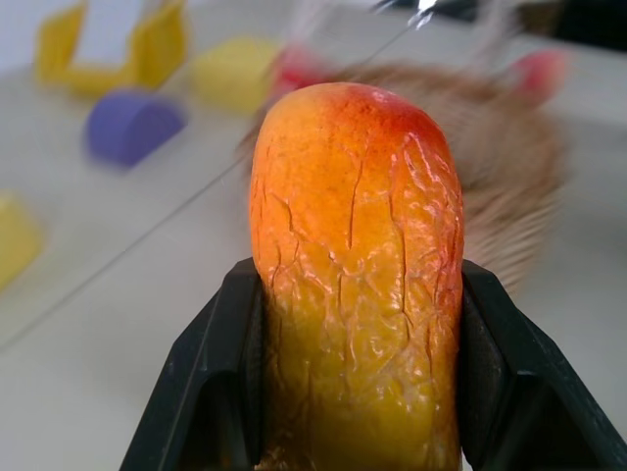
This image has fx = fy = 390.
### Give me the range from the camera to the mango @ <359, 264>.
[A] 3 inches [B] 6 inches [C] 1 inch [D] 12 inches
[A]

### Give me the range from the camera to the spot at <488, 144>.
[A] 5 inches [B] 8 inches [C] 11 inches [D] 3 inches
[C]

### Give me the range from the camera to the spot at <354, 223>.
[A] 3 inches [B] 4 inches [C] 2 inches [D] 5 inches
[A]

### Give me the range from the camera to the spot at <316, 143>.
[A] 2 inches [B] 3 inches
[B]

